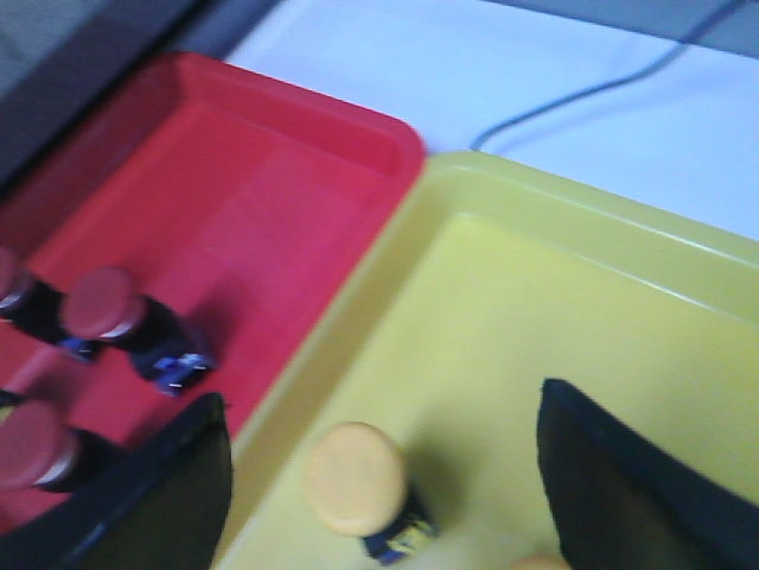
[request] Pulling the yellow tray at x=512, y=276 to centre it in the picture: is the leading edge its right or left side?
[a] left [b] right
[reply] a
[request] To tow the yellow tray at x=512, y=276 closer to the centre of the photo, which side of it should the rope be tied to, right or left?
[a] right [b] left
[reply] b
